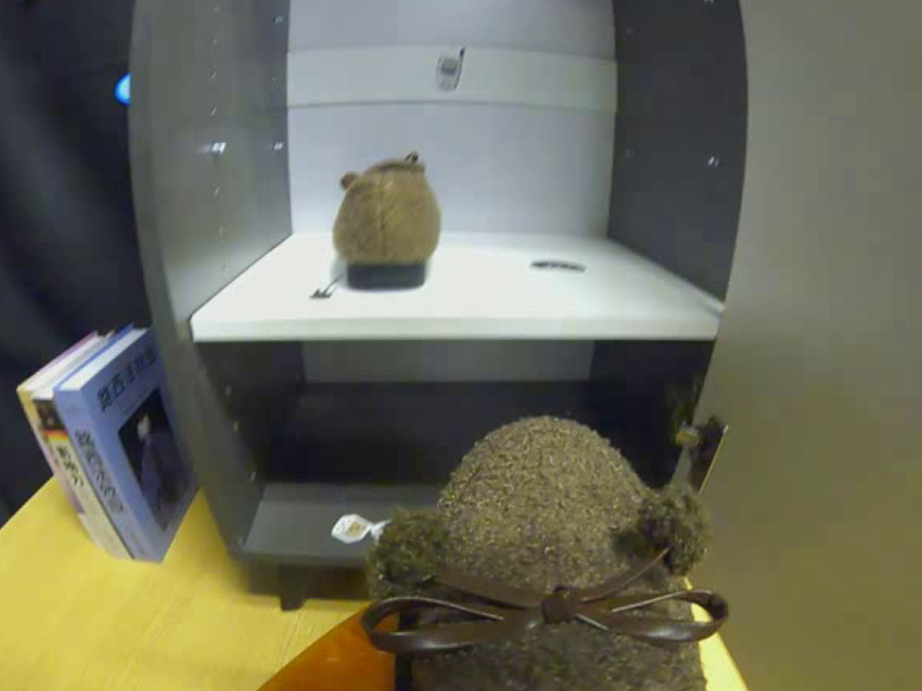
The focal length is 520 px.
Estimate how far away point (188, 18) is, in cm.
21.1
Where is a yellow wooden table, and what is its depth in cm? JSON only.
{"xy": [73, 660], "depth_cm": 33.1}
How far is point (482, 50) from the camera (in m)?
0.425
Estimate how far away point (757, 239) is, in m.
0.264
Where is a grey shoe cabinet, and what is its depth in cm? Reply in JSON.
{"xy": [201, 185], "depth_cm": 28.9}
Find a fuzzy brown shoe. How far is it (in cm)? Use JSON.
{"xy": [541, 580], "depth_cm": 11.2}
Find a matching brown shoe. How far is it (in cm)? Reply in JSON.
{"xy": [385, 223], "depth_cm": 31.2}
